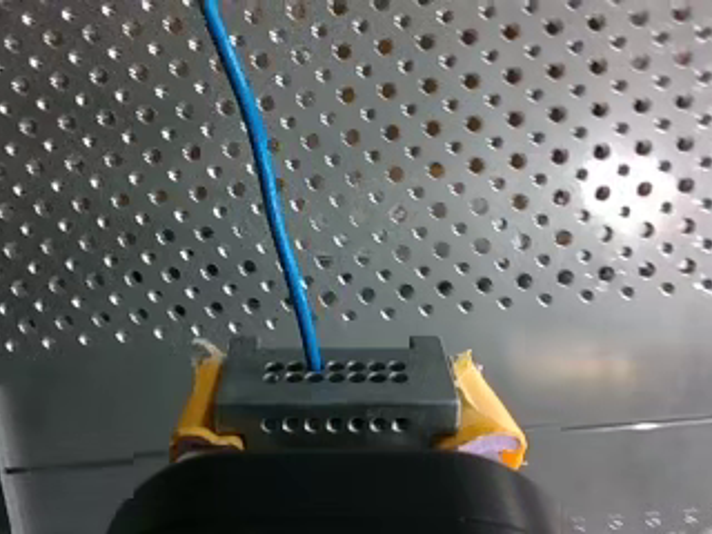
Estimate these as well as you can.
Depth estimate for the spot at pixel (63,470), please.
about 0.360m
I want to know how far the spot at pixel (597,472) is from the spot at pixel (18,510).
about 0.317m
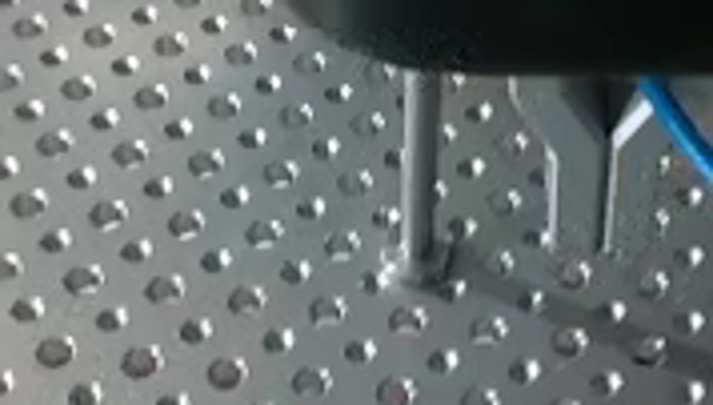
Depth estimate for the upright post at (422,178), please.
about 0.283m
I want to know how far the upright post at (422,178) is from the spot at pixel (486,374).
about 0.051m
